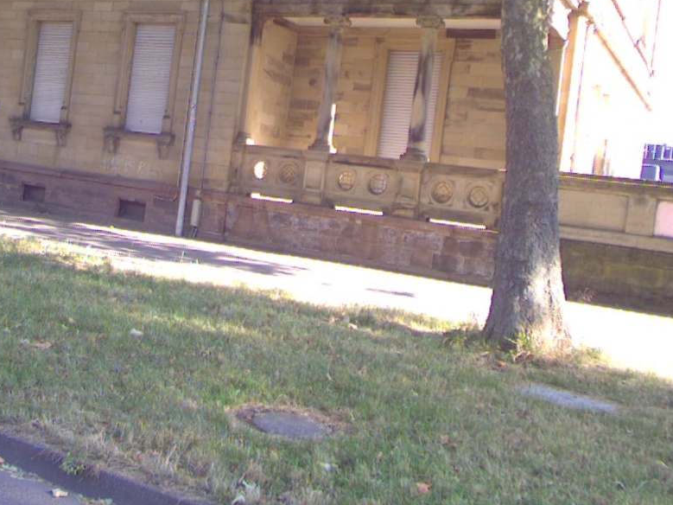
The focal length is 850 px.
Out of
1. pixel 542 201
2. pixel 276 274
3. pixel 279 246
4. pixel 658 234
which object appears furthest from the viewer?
pixel 279 246

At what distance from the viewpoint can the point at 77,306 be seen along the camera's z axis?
286 inches

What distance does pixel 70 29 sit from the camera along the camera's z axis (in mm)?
16990

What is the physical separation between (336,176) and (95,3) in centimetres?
631

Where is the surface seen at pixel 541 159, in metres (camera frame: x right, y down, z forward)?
(1.76, -0.79, 7.72)

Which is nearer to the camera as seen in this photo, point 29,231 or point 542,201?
point 542,201

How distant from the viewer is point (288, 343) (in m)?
7.22

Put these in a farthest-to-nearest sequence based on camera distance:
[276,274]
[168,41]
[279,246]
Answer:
[168,41] > [279,246] > [276,274]

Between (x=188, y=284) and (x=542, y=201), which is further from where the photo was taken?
(x=188, y=284)

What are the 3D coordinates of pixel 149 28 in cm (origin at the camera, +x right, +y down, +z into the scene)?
(-365, -423, 1619)

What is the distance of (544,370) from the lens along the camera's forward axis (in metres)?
7.44

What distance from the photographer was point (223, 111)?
15.3m

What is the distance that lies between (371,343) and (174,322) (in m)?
1.74

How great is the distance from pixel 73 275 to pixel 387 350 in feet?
12.1

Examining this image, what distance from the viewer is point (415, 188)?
14004 millimetres

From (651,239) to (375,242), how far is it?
13.2 feet

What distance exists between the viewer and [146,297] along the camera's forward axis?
8.28m

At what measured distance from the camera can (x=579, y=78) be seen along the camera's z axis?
15341mm

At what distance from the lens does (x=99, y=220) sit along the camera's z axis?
16424mm

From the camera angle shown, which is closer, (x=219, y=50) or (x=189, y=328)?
(x=189, y=328)

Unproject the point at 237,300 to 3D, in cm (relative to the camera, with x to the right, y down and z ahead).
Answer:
(-103, 48, 877)

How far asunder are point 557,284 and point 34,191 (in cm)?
1279

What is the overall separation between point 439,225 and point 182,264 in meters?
4.31
